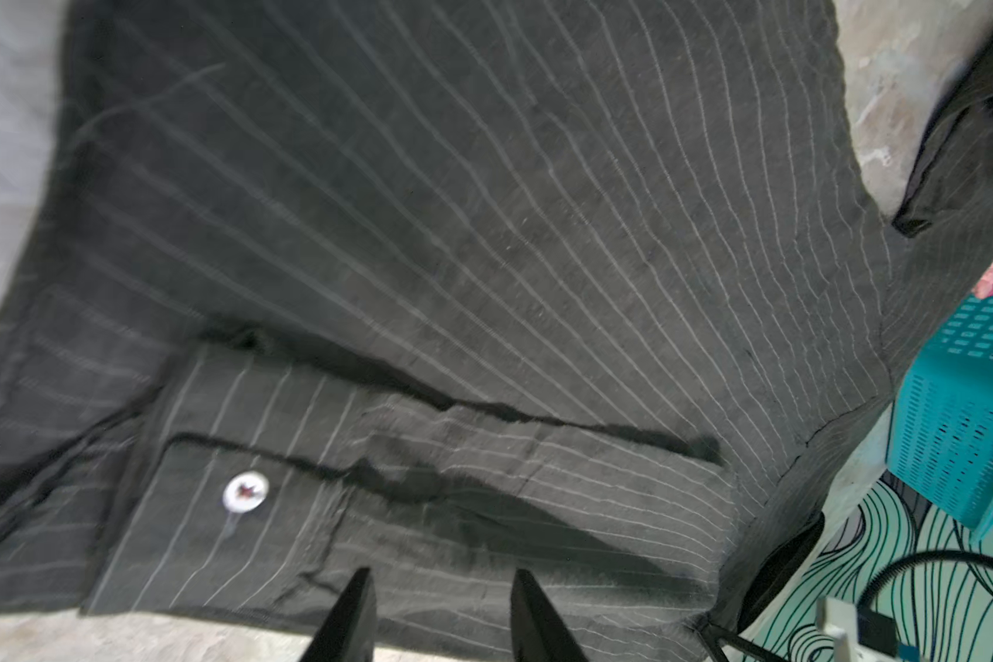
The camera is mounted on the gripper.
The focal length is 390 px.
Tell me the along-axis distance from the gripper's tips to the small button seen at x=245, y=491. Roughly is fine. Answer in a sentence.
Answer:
Projected onto the approach axis, the distance from the fingertips to the small button seen at x=245, y=491 comes to 35 millimetres.
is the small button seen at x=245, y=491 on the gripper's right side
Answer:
No
